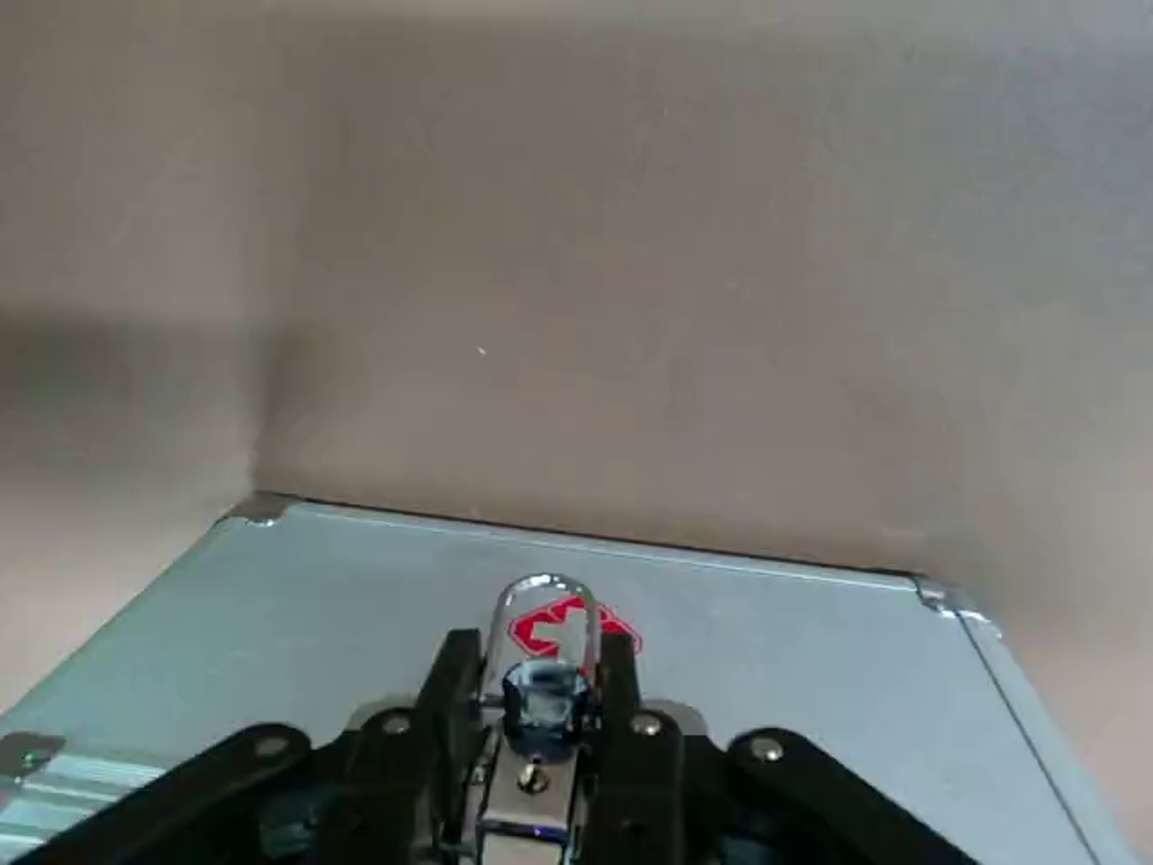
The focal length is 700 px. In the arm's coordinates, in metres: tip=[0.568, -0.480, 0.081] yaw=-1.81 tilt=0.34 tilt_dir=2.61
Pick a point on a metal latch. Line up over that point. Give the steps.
Metal latch: pixel (544, 694)
Going straight down, the gripper lands at: (542, 669)
Gap right in the image ≈ 0.004 m
Gap up in the image ≈ 0.012 m (measured in the arm's xy plane; from this camera angle, the point appears below the landing spot)
Image right, in the arm's axes = (cos(yaw), sin(yaw)) = (cos(-1.81), sin(-1.81)) = (-0.237, -0.972)
Image up, in the arm's axes = (-sin(yaw), cos(yaw)) = (0.972, -0.237)
Move = gap right * image right + gap up * image up = 0.004 * (-0.237, -0.972) + 0.012 * (0.972, -0.237) = (0.011, -0.007) m
Goal = tip + move = (0.568, -0.480) + (0.011, -0.007) = (0.579, -0.487) m
Distance to move = sqrt(0.011^2 + (-0.007)^2) = 0.013 m
Lined up before the move (within 0.02 m)? 0.013 < 0.02, so yes
